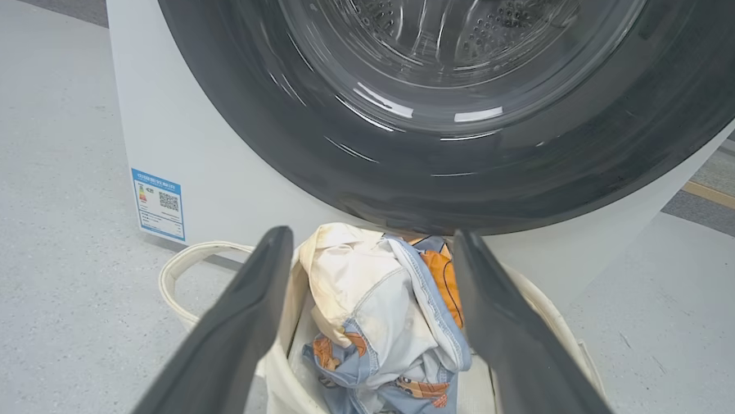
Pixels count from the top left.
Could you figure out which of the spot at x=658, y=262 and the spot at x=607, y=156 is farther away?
the spot at x=658, y=262
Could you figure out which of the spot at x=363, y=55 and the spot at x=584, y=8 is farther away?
the spot at x=363, y=55
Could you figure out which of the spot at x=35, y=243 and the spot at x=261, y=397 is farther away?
the spot at x=35, y=243
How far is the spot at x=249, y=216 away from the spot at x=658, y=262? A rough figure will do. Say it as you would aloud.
ninety-two centimetres
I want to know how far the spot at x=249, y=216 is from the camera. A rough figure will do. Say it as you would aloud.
fifty-five centimetres
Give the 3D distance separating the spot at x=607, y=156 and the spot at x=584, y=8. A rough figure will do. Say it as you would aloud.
thirteen centimetres
